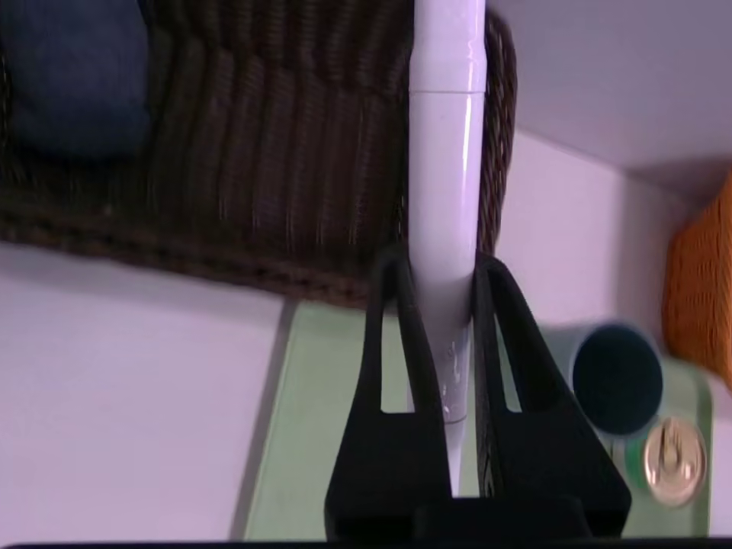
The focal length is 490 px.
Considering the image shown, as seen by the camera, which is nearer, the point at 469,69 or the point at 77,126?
the point at 469,69

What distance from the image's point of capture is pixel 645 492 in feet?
1.19

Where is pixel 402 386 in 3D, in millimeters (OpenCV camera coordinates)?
(27, 81, 354)

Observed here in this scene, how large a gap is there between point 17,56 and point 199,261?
0.459ft

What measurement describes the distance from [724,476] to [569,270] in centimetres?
25.0

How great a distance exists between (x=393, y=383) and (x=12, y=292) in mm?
239

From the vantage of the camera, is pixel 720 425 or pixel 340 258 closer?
pixel 340 258

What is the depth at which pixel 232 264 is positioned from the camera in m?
0.24

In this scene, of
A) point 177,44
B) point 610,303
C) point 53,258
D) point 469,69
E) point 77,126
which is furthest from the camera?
point 610,303

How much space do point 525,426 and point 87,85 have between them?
0.916 feet

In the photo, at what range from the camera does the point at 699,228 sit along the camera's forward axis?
41.3cm

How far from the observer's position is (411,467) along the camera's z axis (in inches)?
2.85

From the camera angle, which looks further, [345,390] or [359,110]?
[359,110]

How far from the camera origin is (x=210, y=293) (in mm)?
328

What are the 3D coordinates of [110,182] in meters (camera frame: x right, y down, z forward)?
(-0.158, -0.057, 0.318)

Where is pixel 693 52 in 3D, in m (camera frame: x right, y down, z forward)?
(0.210, -0.142, 0.298)

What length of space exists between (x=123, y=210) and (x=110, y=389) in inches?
4.28

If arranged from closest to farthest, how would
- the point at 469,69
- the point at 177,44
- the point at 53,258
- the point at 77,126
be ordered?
the point at 469,69, the point at 77,126, the point at 53,258, the point at 177,44

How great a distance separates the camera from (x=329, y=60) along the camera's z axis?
355 mm

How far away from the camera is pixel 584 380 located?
338 millimetres

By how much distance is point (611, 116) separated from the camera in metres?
0.38

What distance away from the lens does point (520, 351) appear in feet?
0.31

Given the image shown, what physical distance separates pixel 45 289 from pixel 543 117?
376 millimetres
